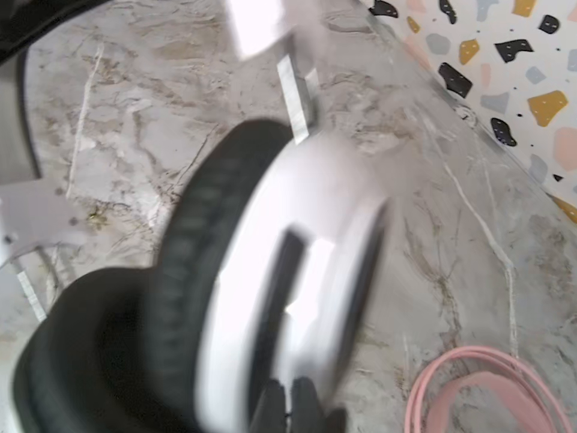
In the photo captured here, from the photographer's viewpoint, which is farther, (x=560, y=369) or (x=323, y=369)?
(x=560, y=369)

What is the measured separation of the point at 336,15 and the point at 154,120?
0.312 m

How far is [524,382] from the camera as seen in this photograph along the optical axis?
0.470 m

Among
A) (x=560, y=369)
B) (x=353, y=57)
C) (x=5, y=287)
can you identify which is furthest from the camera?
(x=353, y=57)

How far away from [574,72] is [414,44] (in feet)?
0.720

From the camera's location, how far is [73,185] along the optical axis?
1.449 ft

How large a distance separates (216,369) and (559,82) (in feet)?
1.821

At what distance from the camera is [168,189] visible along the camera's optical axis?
461mm

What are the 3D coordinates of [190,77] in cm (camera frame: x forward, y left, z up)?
(50.7, 12.7, 17.0)

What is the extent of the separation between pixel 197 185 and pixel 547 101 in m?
0.559

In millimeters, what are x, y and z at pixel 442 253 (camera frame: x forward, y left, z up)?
(509, -190, -40)

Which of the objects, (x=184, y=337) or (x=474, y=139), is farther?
(x=474, y=139)

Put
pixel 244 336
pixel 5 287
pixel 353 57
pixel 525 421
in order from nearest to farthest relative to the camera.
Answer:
pixel 244 336 < pixel 5 287 < pixel 525 421 < pixel 353 57

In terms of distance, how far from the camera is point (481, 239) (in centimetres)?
52.5

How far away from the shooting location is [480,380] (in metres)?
0.442

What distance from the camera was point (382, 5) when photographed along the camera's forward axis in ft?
1.977

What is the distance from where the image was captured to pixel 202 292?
10.1 cm

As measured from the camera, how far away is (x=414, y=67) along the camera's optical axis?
610mm

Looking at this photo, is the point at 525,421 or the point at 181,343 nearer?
the point at 181,343

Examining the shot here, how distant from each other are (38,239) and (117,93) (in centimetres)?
36.6

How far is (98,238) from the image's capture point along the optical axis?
17.02 inches

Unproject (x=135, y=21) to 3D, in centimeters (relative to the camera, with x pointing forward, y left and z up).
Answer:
(51.4, 20.3, 24.4)

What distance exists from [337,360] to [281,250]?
0.104 ft
